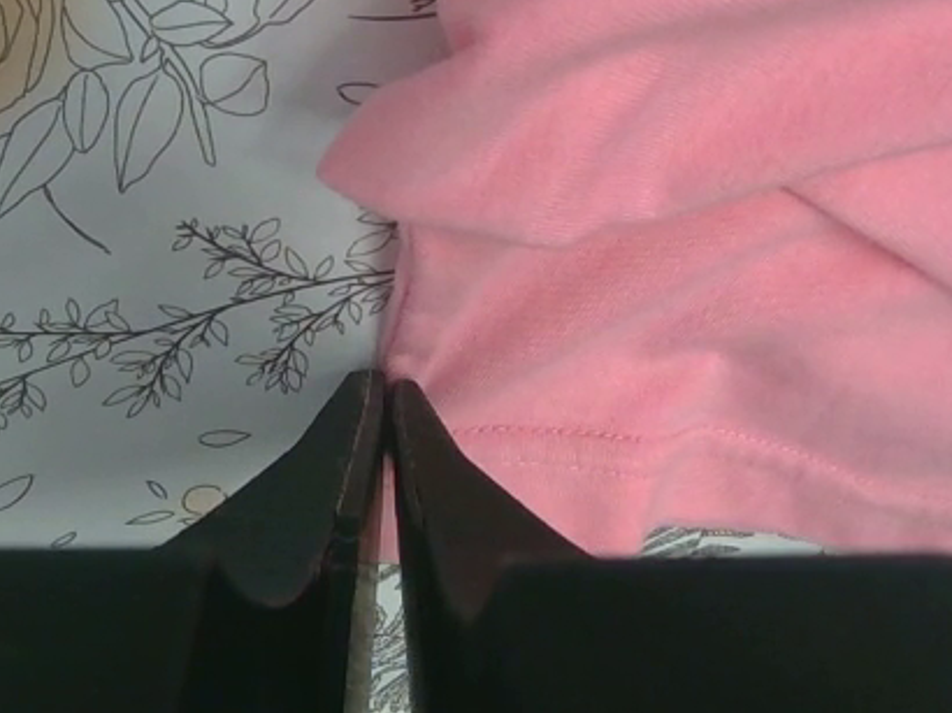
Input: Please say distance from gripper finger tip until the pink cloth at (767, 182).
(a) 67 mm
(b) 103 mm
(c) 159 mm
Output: a
